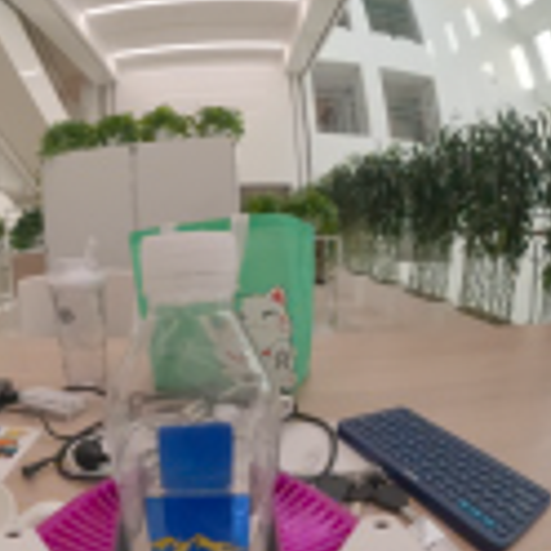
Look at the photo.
**is the dark keyboard at x=442, y=473 closer than 0.1 m to the camera**
no

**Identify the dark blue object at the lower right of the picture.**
It is a keyboard.

**How far does the camera sit from the wooden table at x=477, y=393? A rough figure will do.**
0.6 m or so.

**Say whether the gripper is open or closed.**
The gripper is open.

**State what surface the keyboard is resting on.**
On the table.

